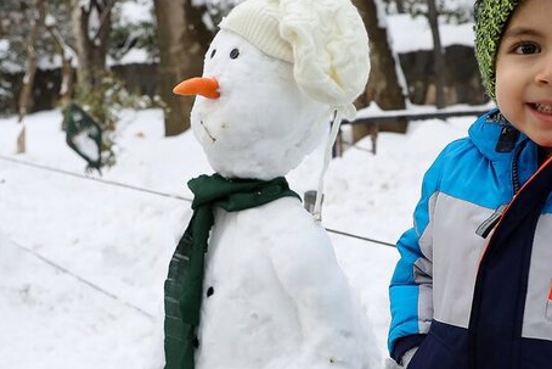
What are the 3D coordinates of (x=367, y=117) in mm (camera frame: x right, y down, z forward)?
(702, -507, 5269)

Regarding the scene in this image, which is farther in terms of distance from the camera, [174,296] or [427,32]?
[427,32]

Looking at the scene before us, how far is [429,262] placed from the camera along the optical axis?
1.60 metres

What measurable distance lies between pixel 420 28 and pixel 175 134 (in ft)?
22.9

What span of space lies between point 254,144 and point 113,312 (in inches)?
104

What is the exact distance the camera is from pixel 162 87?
27.3ft

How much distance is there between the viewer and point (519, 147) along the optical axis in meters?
1.41

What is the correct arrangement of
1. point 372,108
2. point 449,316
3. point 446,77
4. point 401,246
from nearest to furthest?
point 449,316
point 401,246
point 372,108
point 446,77

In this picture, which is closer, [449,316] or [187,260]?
[449,316]

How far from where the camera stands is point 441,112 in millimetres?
5442

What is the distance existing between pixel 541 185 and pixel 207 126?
91 centimetres

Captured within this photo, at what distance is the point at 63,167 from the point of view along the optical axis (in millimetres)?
8057

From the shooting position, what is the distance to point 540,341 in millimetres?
1250

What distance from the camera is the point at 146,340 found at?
146 inches

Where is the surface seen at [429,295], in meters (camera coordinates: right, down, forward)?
(0.35, 0.25, 1.57)

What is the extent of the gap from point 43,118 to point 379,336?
11.7 metres

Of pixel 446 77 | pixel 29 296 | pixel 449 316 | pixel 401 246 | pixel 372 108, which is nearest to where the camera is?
pixel 449 316

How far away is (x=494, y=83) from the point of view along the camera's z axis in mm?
1444

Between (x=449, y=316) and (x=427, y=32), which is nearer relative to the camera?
(x=449, y=316)

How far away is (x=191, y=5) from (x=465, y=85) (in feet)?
23.3

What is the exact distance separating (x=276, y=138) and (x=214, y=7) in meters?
12.2

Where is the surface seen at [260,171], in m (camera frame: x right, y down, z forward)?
(-0.04, -0.04, 1.89)

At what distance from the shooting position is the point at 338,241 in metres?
4.22
